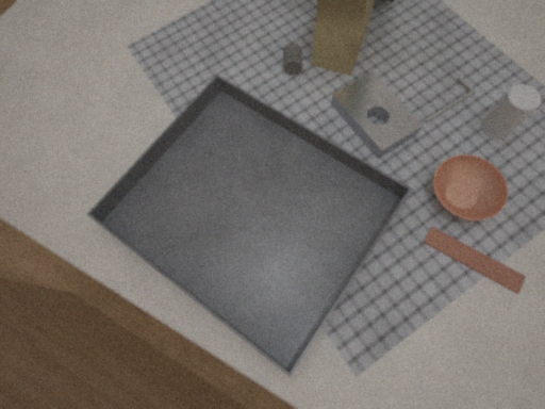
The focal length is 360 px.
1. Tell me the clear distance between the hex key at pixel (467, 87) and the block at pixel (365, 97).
about 2.0 cm
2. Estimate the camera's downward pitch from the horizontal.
about 69 degrees
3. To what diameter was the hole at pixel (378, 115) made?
about 2.8 cm
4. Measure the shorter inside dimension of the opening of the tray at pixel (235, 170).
about 23.6 cm
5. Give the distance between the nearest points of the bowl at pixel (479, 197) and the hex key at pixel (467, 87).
about 6.8 cm
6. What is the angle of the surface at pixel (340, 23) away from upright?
about 0 degrees
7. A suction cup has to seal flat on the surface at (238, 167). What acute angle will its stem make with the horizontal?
about 90 degrees
